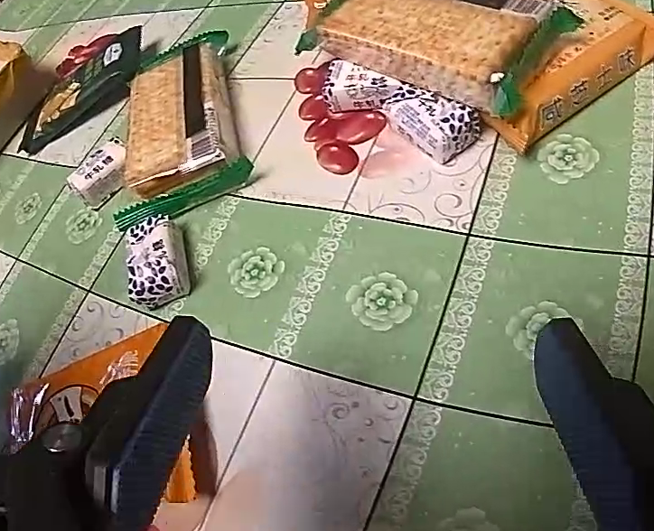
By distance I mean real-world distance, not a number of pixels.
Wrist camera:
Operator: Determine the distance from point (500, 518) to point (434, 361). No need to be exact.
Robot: 5 cm
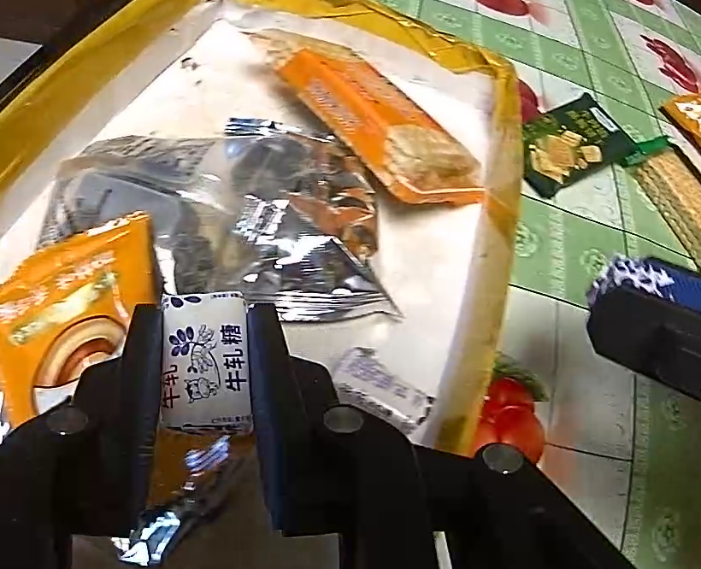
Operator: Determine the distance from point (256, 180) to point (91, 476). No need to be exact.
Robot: 12 cm
